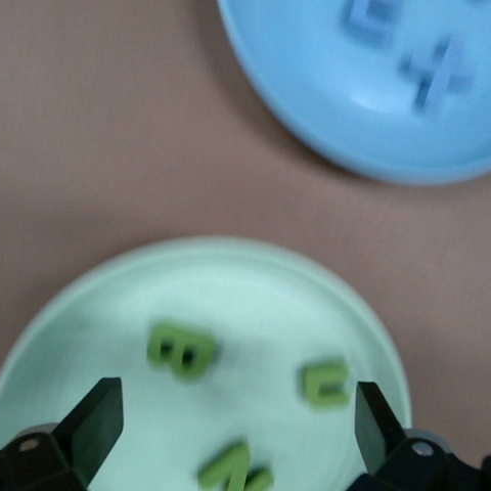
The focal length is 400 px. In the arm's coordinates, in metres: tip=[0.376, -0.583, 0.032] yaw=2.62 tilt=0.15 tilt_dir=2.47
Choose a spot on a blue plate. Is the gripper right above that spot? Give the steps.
Blue plate: pixel (408, 91)
Going straight down, the gripper lands at: (233, 364)
Offset right in the picture ≈ 0.094 m
Offset up in the picture ≈ 0.137 m
Picture right, in the arm's axes = (cos(yaw), sin(yaw)) = (cos(2.62), sin(2.62)) = (-0.867, 0.498)
Picture up, in the arm's axes = (-sin(yaw), cos(yaw)) = (-0.498, -0.867)
Move = offset right × picture right + offset up × picture up = 0.094 × (-0.867, 0.498) + 0.137 × (-0.498, -0.867) = (-0.150, -0.072) m
Target = tip + move = (0.376, -0.583) + (-0.150, -0.072) = (0.226, -0.655) m
Length of the move = √((-0.150)² + (-0.072)²) = 0.166 m
Lined up (within 0.02 m)? 0.166 ≥ 0.02, so no
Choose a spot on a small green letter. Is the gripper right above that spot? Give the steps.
Small green letter: pixel (178, 347)
Going straight down, the gripper lands at: (233, 364)
Offset right in the picture ≈ -0.027 m
Offset up in the picture ≈ 0.012 m
Picture right, in the arm's axes = (cos(yaw), sin(yaw)) = (cos(2.62), sin(2.62)) = (-0.867, 0.498)
Picture up, in the arm's axes = (-sin(yaw), cos(yaw)) = (-0.498, -0.867)
Move = offset right × picture right + offset up × picture up = -0.027 × (-0.867, 0.498) + 0.012 × (-0.498, -0.867) = (0.017, -0.024) m
Target = tip + move = (0.376, -0.583) + (0.017, -0.024) = (0.393, -0.607) m
Length of the move = √(0.017² + (-0.024)²) = 0.029 m
Lined up (within 0.02 m)? 0.029 ≥ 0.02, so no
